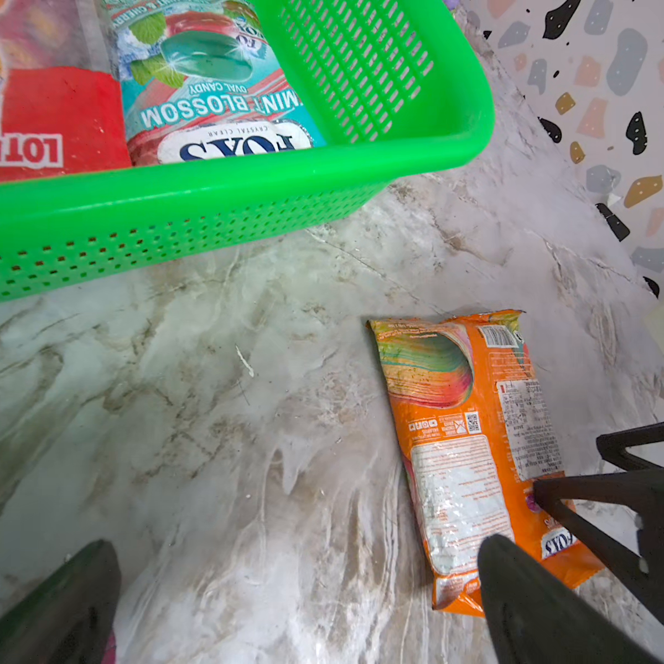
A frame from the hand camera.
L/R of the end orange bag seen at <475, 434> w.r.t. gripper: Right.
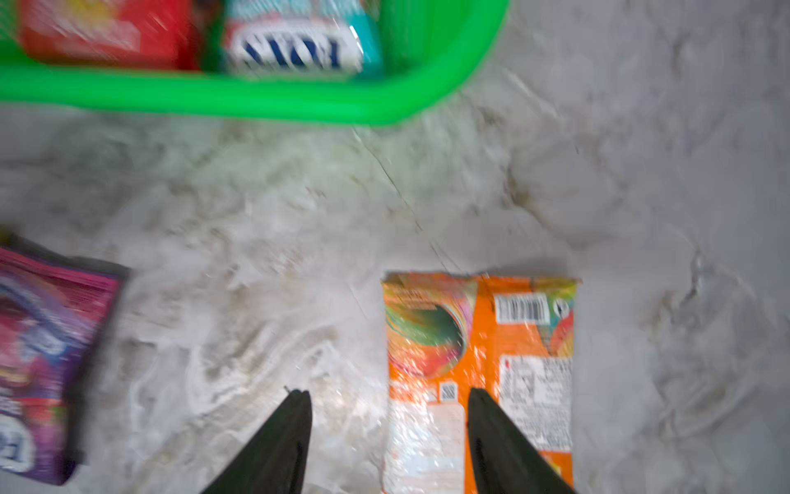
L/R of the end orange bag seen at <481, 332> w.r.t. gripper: Right.
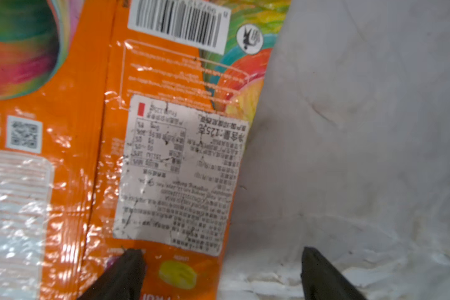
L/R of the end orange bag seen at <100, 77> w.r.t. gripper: Left.
